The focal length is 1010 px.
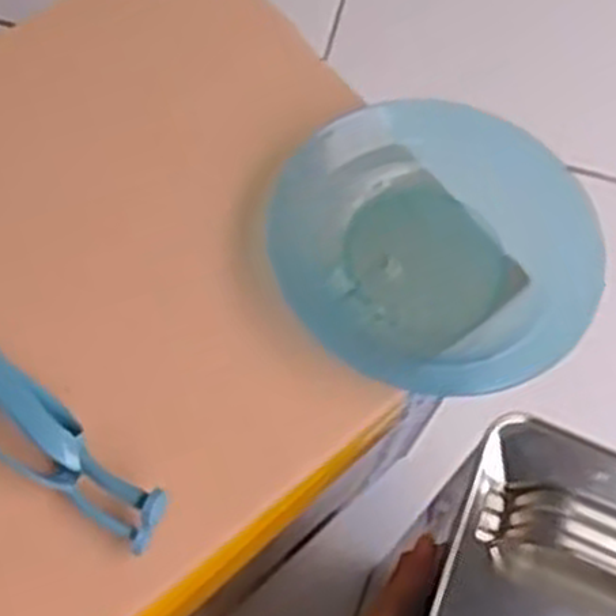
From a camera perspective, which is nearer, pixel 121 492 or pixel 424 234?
pixel 121 492

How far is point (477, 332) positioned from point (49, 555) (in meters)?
0.18

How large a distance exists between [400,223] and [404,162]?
2.6cm

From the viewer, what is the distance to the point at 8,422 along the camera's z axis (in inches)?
14.42

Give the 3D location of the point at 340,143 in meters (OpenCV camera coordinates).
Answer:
(0.014, -0.070, 0.422)

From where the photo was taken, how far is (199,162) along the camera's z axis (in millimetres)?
457

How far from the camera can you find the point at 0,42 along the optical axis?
1.491 ft

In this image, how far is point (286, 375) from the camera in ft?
1.31

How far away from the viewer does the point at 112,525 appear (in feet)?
1.16

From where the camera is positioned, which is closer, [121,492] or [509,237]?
[121,492]

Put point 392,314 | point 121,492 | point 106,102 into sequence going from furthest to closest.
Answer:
point 106,102 → point 392,314 → point 121,492

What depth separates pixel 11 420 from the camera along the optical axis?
366mm

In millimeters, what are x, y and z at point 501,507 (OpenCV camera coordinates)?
(72, 74, 395)

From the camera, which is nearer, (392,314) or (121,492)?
(121,492)

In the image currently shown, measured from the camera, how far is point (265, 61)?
0.47 m

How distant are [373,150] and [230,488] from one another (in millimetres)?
151

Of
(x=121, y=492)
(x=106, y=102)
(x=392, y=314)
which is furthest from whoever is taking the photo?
(x=106, y=102)

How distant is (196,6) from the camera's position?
18.17 inches

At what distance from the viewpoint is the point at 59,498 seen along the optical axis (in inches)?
14.13

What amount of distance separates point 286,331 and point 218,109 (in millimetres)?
120

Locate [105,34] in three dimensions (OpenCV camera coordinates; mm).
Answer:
(-95, -128, 457)

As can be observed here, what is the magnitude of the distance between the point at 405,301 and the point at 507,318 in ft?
0.13

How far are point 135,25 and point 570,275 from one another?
0.742ft
